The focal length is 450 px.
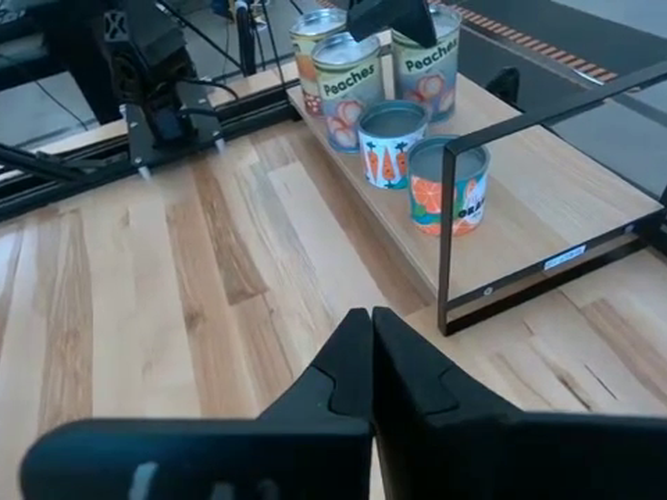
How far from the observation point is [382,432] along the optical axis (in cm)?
8.3

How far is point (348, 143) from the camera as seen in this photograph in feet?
1.55

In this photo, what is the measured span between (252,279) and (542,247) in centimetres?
25.8

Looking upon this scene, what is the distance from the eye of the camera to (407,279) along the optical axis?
410mm

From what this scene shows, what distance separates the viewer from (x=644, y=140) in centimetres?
183.0

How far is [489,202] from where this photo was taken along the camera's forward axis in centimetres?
39.9

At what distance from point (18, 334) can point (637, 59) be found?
2878 millimetres

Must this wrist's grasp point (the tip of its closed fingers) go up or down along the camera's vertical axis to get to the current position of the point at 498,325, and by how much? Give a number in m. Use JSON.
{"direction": "down", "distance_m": 0.041}

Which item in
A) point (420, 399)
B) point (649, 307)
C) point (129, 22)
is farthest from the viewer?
point (129, 22)

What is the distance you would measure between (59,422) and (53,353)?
0.08 meters

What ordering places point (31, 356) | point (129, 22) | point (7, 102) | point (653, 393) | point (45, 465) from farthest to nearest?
point (7, 102), point (129, 22), point (31, 356), point (653, 393), point (45, 465)

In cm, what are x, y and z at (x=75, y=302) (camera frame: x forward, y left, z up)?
(45.4, 26.5, -5.4)

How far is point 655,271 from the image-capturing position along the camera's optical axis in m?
0.38

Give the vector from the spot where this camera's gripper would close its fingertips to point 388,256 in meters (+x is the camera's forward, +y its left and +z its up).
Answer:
(0.324, -0.044, 0.013)

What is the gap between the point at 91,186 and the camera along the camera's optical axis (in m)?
0.60

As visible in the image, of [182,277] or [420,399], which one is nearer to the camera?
[420,399]

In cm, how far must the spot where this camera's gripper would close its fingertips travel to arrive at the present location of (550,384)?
27.2

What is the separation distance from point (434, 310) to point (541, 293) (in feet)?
0.29

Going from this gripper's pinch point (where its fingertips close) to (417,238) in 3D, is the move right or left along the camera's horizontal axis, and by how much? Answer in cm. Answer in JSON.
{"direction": "right", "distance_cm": 6.3}

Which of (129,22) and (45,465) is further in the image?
(129,22)

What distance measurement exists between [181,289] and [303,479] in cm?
43.5

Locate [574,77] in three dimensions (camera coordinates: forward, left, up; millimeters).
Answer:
(2307, -1218, 876)

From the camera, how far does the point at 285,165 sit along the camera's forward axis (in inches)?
22.27

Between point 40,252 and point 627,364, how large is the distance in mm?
595

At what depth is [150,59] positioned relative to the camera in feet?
1.66

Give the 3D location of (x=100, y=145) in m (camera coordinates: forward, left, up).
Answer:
(0.654, 0.344, 0.155)
